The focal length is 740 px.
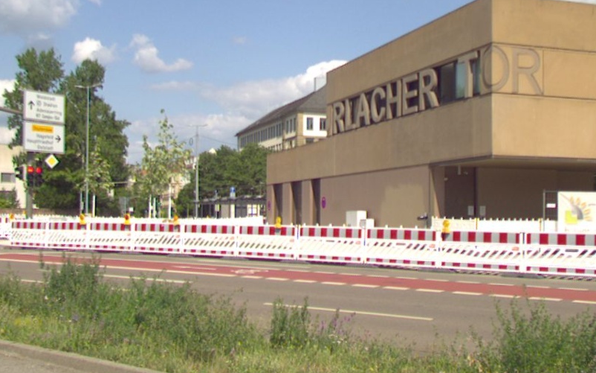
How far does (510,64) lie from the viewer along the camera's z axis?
22.0 metres

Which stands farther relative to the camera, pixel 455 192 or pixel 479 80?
pixel 455 192

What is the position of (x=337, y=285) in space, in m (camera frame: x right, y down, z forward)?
(0.80, 1.92, 14.91)

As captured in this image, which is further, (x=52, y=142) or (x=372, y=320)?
(x=52, y=142)

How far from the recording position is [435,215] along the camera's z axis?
2499cm

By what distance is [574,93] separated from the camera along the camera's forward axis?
22710 millimetres

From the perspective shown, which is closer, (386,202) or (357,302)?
(357,302)

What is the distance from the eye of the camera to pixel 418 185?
2575cm

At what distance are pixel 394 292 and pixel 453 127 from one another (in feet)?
36.0

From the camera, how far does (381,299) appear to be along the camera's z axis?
501 inches

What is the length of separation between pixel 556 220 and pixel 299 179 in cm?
1386

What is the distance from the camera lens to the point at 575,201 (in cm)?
2352

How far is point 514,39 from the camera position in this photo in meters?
22.0

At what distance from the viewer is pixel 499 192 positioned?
84.7ft

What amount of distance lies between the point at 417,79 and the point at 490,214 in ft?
16.9

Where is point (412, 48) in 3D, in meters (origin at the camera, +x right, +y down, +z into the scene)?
(3.99, -4.67, 26.15)

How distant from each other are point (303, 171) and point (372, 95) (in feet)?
27.0

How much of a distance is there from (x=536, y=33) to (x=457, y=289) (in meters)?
11.1

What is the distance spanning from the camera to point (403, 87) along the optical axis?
26.8 meters

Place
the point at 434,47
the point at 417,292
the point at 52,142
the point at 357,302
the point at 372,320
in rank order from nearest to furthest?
the point at 372,320, the point at 357,302, the point at 417,292, the point at 434,47, the point at 52,142

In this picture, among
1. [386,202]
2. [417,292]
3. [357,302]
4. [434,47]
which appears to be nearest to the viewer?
[357,302]

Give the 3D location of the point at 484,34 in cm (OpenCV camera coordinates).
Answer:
(550, -434, 2209)

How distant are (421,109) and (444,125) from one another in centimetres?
164
